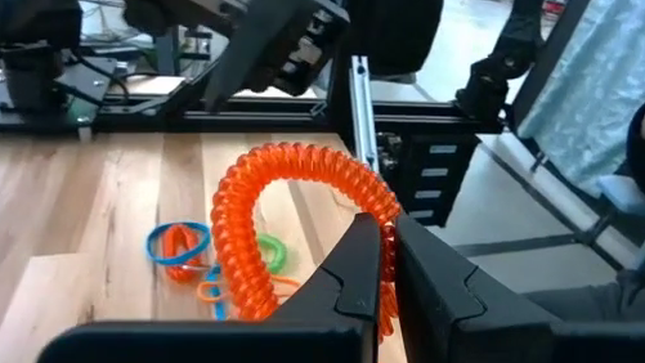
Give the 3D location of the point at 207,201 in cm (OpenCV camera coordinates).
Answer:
(-11.3, 2.0, 42.3)

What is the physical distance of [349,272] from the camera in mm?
74

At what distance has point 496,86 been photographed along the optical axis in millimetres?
612

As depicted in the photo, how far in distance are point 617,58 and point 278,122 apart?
2179 millimetres

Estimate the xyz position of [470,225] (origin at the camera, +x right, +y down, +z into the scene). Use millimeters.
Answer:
(689, 206, 1906)

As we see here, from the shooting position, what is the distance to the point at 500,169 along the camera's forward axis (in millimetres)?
2431

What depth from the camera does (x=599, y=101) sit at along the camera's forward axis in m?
2.071

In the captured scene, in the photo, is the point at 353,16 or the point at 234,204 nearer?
the point at 234,204

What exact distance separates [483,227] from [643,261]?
44.68 inches

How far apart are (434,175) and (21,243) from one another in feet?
1.732

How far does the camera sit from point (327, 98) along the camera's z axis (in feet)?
1.839

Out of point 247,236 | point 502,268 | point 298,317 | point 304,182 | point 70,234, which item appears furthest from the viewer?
point 502,268

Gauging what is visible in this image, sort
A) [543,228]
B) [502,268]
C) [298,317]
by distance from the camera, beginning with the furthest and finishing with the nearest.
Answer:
[543,228]
[502,268]
[298,317]

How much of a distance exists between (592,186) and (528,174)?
0.385 metres

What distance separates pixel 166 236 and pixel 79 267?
0.067 m

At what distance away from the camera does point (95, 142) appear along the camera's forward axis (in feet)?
1.596

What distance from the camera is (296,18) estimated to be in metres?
0.199

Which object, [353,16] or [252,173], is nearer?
[252,173]

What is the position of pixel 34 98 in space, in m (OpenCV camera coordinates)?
(-0.313, -0.091, 0.466)

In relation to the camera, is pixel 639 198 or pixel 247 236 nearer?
pixel 247 236

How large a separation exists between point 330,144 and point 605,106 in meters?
2.097

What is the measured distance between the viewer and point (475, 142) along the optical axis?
0.643m

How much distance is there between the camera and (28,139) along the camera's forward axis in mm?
473
